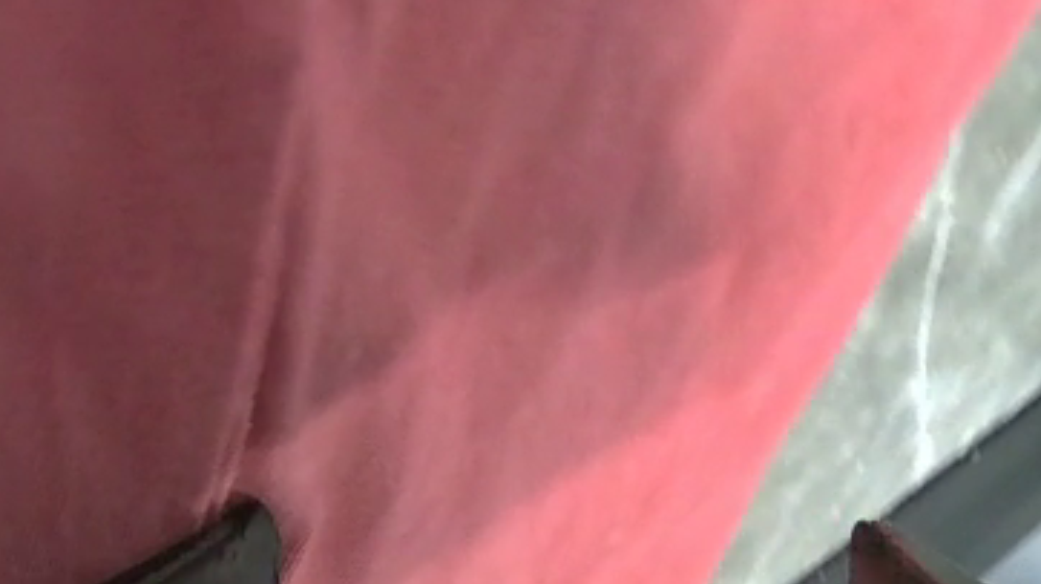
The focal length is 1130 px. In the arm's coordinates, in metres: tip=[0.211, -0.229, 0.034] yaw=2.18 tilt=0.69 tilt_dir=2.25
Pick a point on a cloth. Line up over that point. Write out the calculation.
Cloth: at (395, 125)
Spot straight below the gripper: (469, 450)
Offset right in the image ≈ -0.003 m
Offset up in the image ≈ 0.055 m
Image right, in the arm's axes = (cos(yaw), sin(yaw)) = (cos(2.18), sin(2.18)) = (-0.572, 0.820)
Image up, in the arm's axes = (-sin(yaw), cos(yaw)) = (-0.820, -0.572)
Move = offset right × image right + offset up × image up = -0.003 × (-0.572, 0.820) + 0.055 × (-0.820, -0.572) = (-0.043, -0.034) m
New position = tip + move = (0.211, -0.229) + (-0.043, -0.034) = (0.168, -0.263) m
Length of the move = √((-0.043)² + (-0.034)²) = 0.055 m
Lined up already (within 0.02 m)? 0.055 ≥ 0.02, so no
